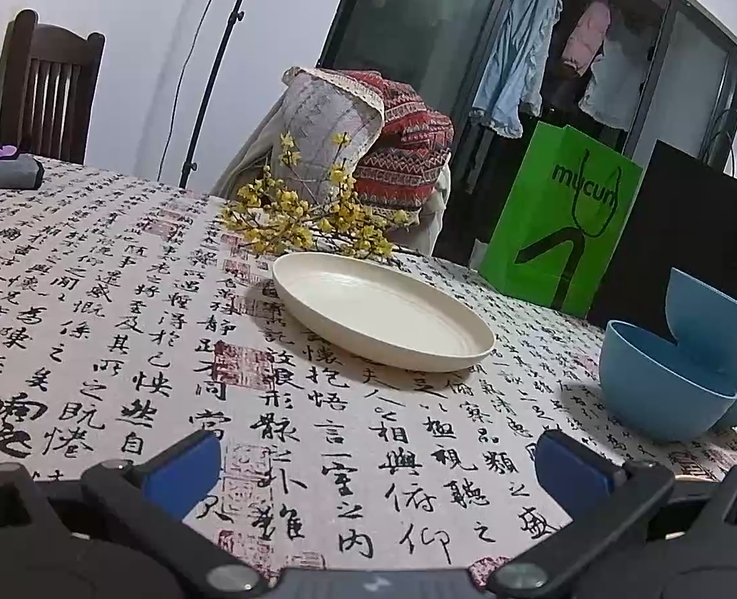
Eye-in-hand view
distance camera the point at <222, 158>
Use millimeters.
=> 1786 millimeters
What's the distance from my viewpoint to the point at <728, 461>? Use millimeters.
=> 400 millimeters
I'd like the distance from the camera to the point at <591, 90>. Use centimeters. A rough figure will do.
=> 280 centimeters
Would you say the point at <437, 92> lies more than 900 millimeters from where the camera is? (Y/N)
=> Y
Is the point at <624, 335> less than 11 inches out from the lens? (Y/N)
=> N
